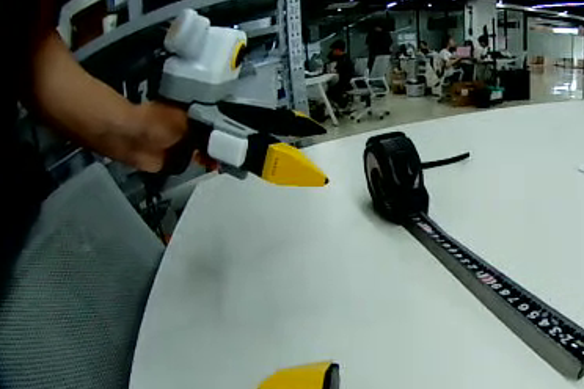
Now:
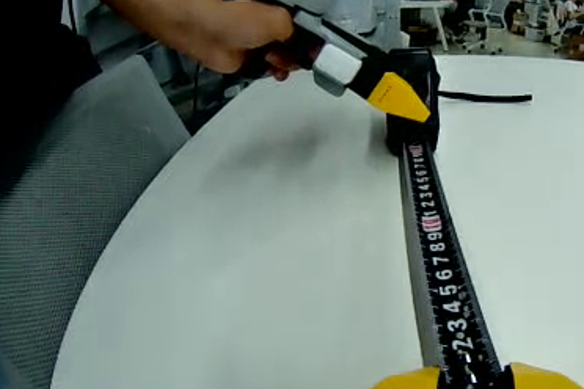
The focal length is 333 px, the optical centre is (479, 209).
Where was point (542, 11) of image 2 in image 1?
[419, 66]
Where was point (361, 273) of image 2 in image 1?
[432, 312]
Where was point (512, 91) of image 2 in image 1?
[448, 152]
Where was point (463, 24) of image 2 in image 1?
[347, 94]
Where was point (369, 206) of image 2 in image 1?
[402, 266]
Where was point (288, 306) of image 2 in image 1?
[389, 354]
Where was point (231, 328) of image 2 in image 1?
out of view
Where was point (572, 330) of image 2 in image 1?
out of view
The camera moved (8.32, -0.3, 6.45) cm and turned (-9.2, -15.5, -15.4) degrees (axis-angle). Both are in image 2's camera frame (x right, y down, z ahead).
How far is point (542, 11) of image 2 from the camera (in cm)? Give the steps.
In image 1: (419, 66)
Lens distortion: too large to triangulate
Estimated depth: about 467.2 cm
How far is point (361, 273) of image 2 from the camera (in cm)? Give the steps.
In image 1: (432, 312)
Lens distortion: too large to triangulate
Estimated depth: about 17.8 cm
